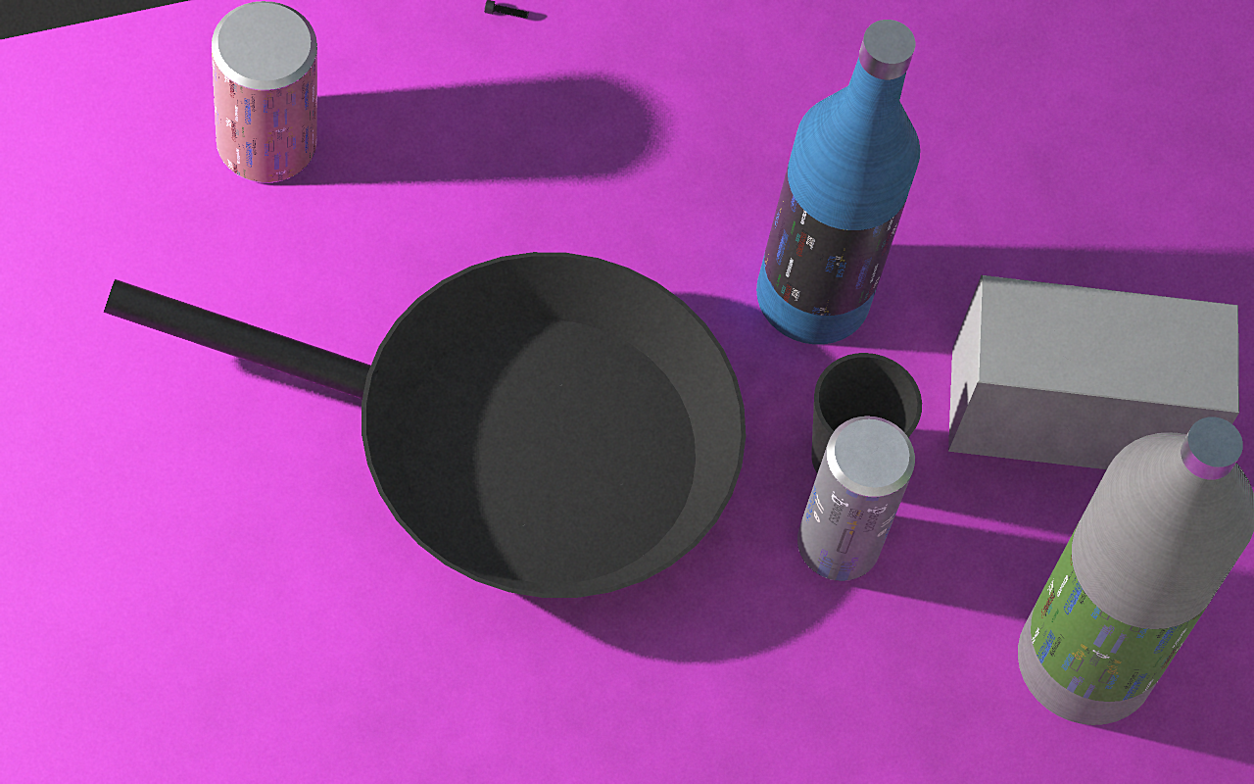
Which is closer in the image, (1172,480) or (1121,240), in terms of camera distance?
(1172,480)

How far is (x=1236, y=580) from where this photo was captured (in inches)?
78.21

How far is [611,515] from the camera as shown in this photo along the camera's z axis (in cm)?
196.3

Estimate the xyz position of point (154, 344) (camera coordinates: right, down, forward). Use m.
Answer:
(-0.301, -0.030, 1.992)

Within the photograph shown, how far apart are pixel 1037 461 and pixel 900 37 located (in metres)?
0.350

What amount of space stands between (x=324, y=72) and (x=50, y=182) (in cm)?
19.8

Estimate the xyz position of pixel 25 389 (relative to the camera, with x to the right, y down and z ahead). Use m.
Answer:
(-0.379, -0.002, 1.970)

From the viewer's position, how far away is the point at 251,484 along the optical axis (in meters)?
1.955

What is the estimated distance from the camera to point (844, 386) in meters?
1.966

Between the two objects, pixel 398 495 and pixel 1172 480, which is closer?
pixel 1172 480

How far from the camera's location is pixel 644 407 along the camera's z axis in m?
1.999

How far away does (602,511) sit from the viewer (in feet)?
6.443

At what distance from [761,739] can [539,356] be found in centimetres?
29.1

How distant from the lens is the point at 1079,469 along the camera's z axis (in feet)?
6.601

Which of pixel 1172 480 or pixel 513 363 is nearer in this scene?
pixel 1172 480

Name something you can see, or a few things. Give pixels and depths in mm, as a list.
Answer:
- can [855, 498]: 1851 mm

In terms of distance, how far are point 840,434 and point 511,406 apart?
0.792 ft

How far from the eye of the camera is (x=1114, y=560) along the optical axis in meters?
1.748
